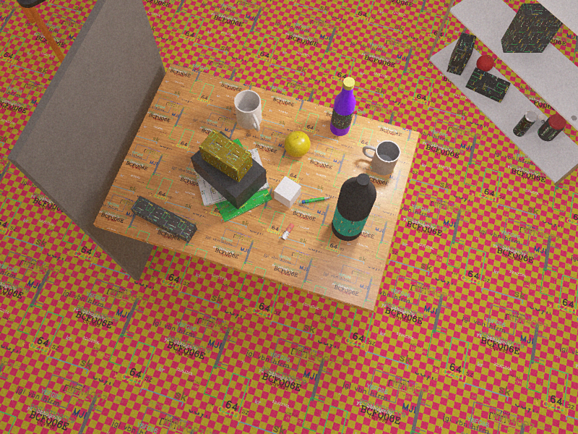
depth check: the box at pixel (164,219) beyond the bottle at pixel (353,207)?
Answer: yes
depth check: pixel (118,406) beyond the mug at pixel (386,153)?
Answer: yes
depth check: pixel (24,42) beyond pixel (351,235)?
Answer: yes
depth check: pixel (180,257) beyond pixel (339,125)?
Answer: yes
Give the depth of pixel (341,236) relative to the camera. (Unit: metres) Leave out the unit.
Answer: 1.44
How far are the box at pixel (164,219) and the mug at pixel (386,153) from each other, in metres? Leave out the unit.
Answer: 0.67
